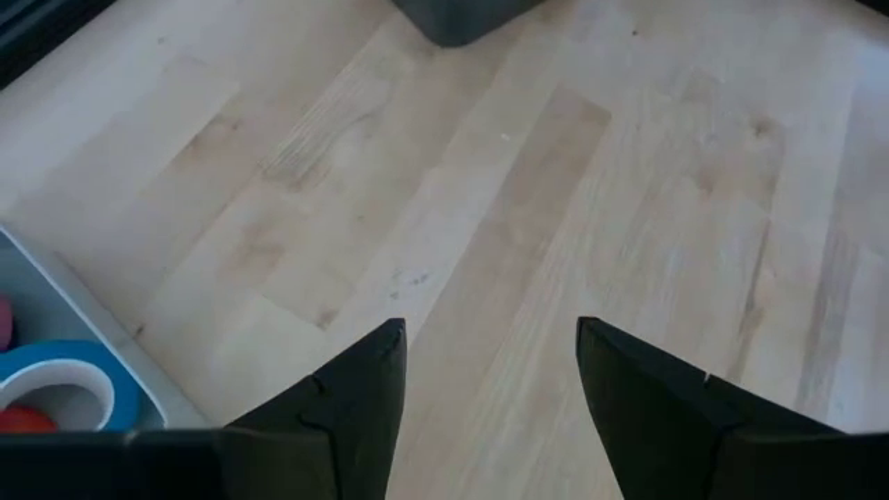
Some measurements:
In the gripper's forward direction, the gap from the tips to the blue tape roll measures 2.9 inches.
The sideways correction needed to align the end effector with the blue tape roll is 7.3 inches to the left.
